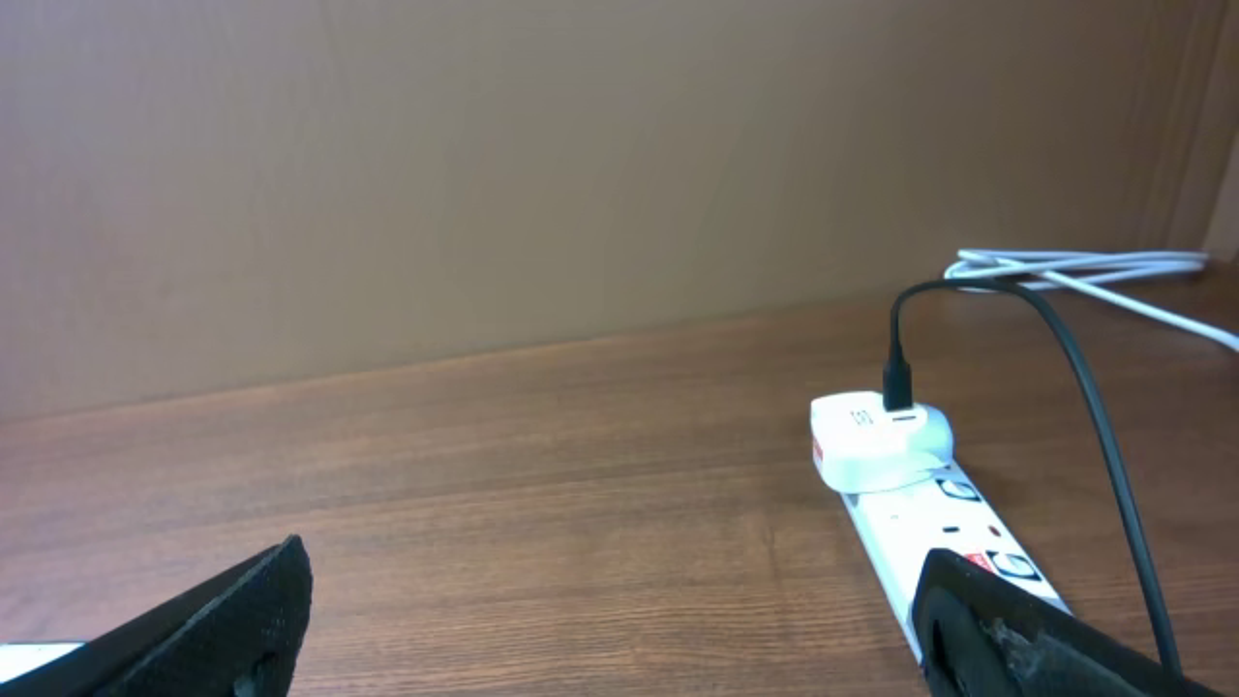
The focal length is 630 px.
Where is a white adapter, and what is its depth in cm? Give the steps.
Position in the image: (883, 452)
Opposite edges: (864, 545), (975, 487)
Size in the image = sqrt((975 - 864)^2 + (545 - 487)^2) = 125 px
Physical size ≈ 6.8 cm
Distance from the camera = focal length * physical size / size in the image = 630 * 6.8 / 125 = 34.3 cm
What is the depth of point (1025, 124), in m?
0.55
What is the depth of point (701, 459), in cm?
42.4
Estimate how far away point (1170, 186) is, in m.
0.57
